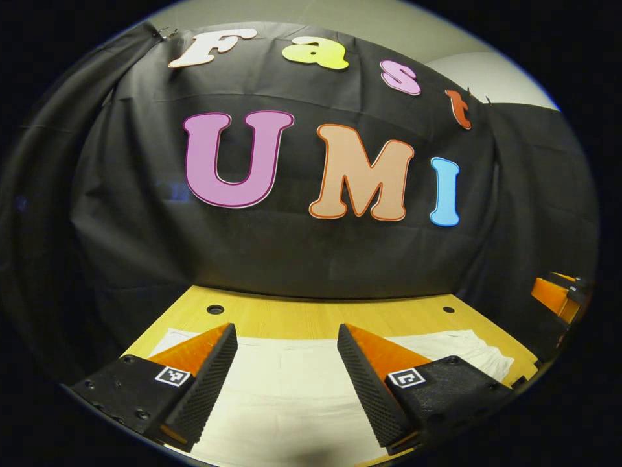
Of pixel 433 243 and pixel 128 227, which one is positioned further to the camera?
pixel 433 243

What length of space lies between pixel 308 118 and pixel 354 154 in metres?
0.156

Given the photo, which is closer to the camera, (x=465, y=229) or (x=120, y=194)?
(x=120, y=194)

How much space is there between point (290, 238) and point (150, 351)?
452mm

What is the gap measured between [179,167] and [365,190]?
49.6 centimetres

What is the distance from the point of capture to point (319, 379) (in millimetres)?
277

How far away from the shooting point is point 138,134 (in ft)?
1.235

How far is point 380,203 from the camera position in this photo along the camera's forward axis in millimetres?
519

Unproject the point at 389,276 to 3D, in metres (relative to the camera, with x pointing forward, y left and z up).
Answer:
(0.573, -0.233, -0.143)

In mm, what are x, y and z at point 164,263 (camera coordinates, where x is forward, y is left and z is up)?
(506, 437, -102)

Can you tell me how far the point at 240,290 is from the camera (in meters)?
0.568

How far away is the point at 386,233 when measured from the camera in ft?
1.781

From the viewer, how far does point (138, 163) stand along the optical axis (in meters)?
0.402

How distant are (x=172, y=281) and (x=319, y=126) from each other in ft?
2.167

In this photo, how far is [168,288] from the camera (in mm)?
519

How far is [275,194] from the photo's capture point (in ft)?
1.610

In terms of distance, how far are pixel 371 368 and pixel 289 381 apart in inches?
11.33

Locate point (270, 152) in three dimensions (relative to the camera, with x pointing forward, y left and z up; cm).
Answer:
(46.2, 9.5, 22.3)

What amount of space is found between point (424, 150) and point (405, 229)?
28.0cm

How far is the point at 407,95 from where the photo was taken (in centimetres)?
46.3
